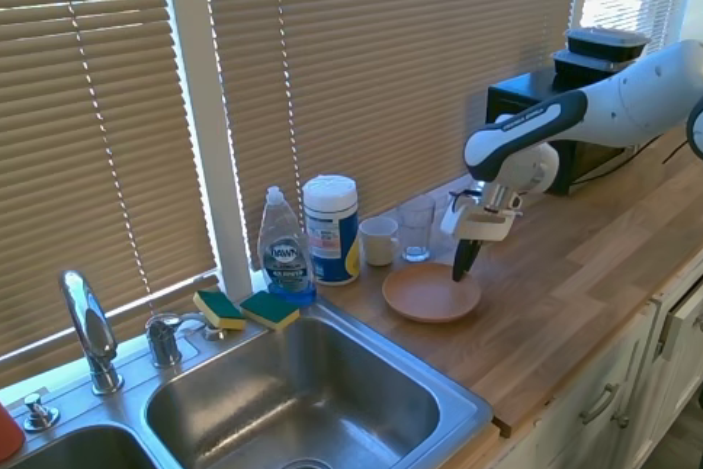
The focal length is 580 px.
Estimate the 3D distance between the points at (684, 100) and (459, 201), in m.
0.432
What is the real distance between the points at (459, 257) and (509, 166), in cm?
26.2
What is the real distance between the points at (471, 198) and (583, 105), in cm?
31.7
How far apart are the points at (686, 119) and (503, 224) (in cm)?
46.6
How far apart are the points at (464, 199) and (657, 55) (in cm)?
42.2
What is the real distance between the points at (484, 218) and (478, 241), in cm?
5.5
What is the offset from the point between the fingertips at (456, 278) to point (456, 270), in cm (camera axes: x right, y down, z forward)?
-0.2, -1.6, -1.3
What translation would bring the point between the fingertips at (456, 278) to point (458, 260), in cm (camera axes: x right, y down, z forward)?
0.0, -3.7, -2.0
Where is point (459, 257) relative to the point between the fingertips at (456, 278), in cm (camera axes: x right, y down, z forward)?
0.3, -4.3, -2.4
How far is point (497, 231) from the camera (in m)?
1.218
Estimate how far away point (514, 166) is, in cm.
100.5
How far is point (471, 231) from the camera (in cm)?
115.1
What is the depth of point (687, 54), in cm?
75.8
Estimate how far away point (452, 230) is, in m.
1.109
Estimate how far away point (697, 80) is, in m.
0.754
